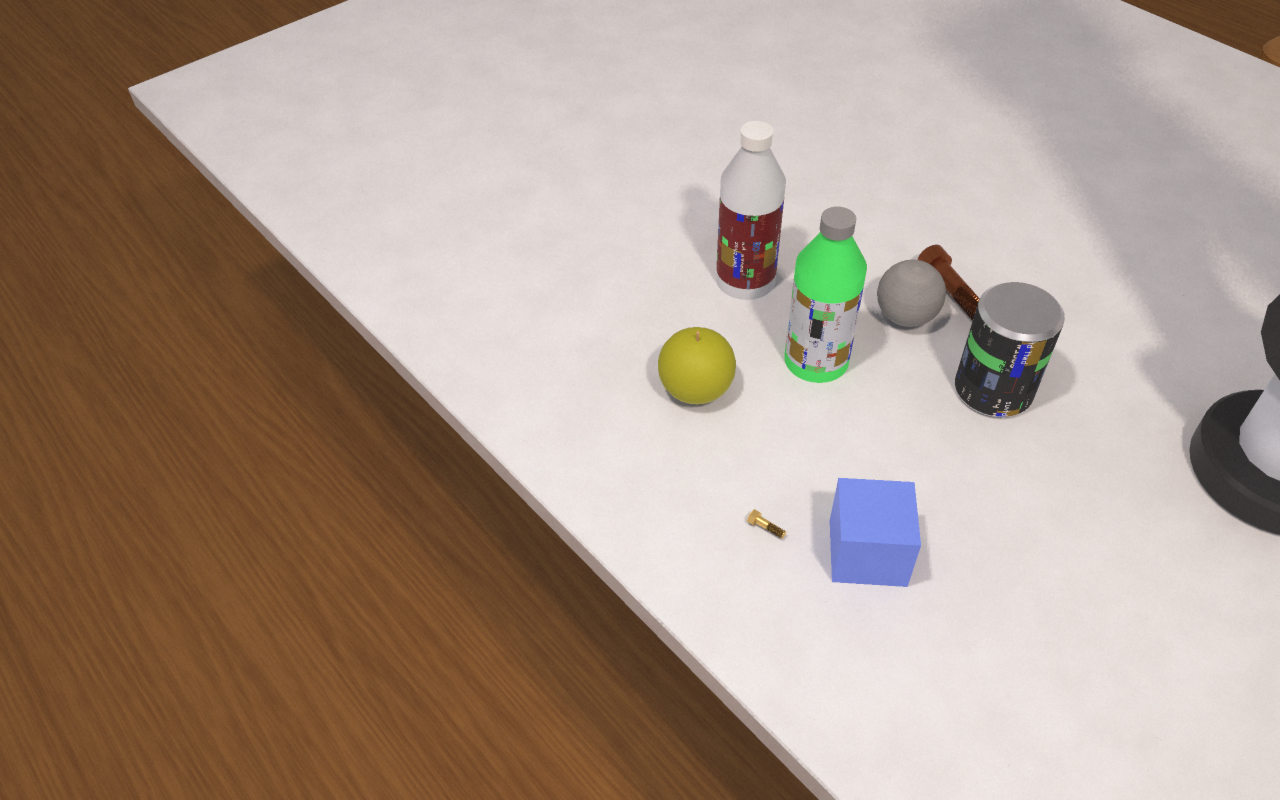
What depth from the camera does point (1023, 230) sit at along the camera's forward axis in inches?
45.95

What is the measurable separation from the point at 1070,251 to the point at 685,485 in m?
0.52

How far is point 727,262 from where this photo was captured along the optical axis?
1.08m

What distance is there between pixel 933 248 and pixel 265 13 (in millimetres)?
2257

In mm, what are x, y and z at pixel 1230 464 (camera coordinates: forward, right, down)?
(909, 506, 55)

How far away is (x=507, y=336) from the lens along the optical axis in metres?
1.07

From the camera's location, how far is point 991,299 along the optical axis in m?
0.94

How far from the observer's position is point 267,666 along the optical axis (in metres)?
1.54

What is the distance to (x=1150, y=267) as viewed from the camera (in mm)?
1124

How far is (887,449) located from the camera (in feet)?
3.19

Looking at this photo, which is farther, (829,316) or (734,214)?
(734,214)

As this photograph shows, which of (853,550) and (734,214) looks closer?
(853,550)

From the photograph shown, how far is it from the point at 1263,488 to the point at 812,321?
1.320ft

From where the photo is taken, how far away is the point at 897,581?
871 mm

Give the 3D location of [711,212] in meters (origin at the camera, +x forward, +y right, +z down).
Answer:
(1.197, 0.081, -0.212)

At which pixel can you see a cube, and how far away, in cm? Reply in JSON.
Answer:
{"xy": [874, 532], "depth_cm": 83.8}

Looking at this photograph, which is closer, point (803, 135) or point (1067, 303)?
point (1067, 303)

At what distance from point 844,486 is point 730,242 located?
11.97 inches

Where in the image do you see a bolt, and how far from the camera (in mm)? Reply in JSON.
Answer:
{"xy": [765, 523], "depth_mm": 909}
